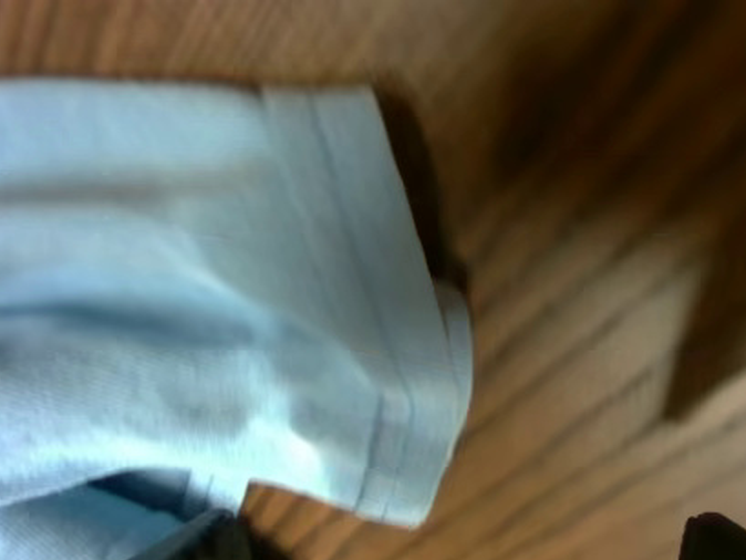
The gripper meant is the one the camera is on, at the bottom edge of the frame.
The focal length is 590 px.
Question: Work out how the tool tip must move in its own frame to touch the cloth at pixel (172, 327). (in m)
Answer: Left: 0.06 meters, up: 0.02 meters, forward: 0.03 meters.

